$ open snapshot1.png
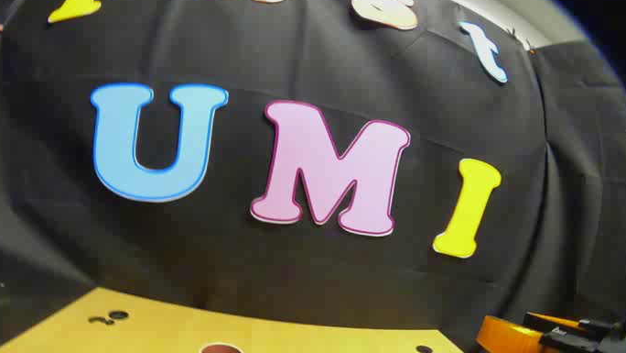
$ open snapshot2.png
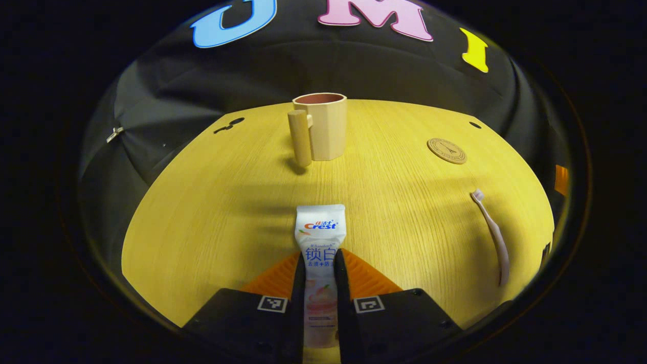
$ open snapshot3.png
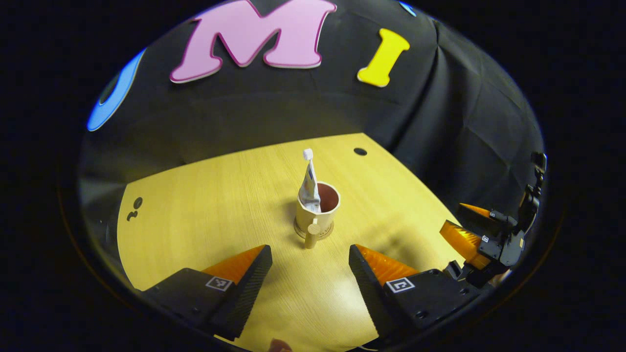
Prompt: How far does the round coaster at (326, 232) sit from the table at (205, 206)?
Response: 0.367 metres.

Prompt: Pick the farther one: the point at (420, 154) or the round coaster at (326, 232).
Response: The point at (420, 154).

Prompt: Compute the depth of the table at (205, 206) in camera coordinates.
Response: 0.390 metres.

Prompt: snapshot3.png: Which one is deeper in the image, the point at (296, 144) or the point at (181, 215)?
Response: The point at (296, 144).

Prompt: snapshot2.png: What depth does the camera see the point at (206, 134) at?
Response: 0.403 metres.

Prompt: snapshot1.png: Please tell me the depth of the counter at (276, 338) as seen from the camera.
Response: 0.624 metres.

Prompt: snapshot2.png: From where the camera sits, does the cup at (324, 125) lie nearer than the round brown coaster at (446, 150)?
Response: Yes.

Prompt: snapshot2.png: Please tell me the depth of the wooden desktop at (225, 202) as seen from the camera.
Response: 0.202 metres.

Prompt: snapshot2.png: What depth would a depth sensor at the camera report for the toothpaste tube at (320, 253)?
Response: 0.128 metres.

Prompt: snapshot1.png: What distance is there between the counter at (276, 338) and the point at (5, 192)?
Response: 0.909 metres.

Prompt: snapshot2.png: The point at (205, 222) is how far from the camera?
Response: 0.178 metres.

